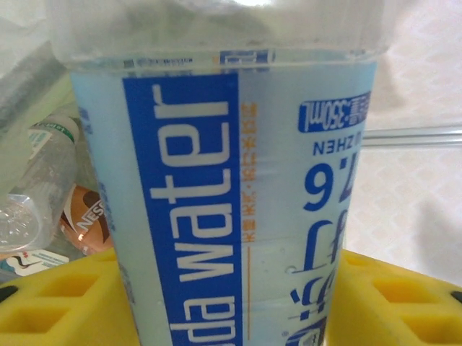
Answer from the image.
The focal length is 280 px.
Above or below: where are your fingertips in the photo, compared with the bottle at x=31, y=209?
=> Below.
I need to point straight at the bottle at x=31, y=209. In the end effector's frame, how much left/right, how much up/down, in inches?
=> Left 5.5 inches; down 1.8 inches.
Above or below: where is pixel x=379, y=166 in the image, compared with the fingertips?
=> Above.
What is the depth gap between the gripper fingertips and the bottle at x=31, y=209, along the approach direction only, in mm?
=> Approx. 85 millimeters.
